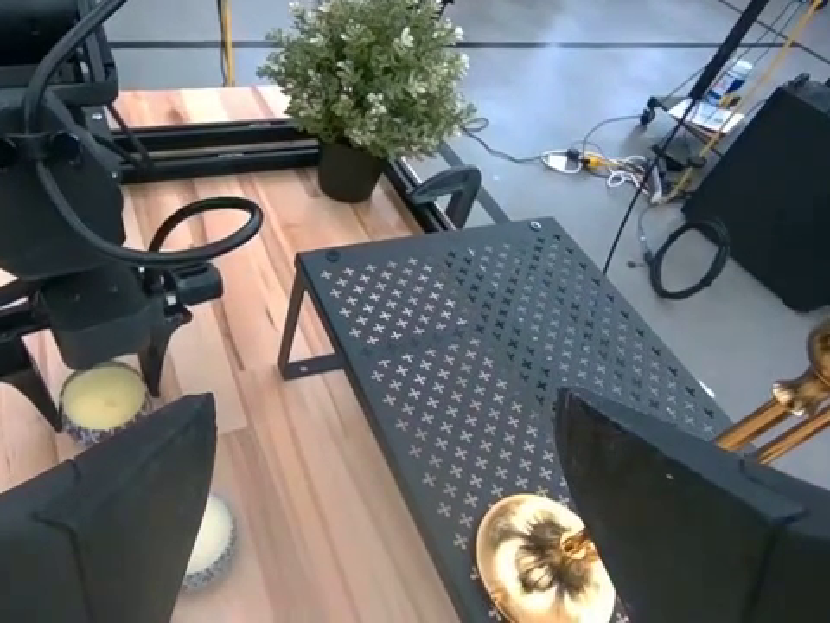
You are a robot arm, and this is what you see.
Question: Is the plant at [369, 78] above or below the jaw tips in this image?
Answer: Above

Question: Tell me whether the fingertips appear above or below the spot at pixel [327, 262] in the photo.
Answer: Below

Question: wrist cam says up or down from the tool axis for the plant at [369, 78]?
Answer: Up

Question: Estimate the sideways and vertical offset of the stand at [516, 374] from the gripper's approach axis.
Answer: 3.8 inches right, 3.8 inches down

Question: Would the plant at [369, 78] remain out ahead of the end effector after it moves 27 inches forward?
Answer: No

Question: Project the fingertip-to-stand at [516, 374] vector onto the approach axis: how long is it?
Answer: About 8.2 inches

